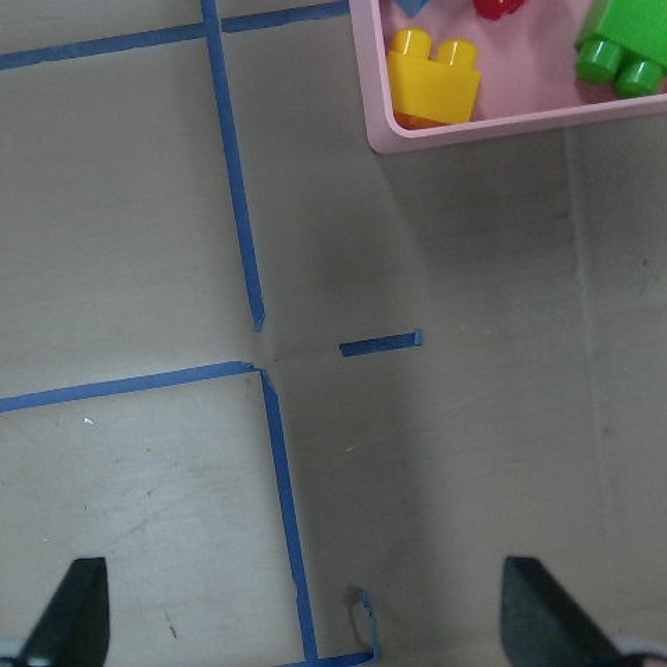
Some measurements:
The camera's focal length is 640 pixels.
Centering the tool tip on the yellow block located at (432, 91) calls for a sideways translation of 0.10 metres to the right.
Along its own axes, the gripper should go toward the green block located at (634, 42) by 0.23 metres to the right and 0.22 metres up.
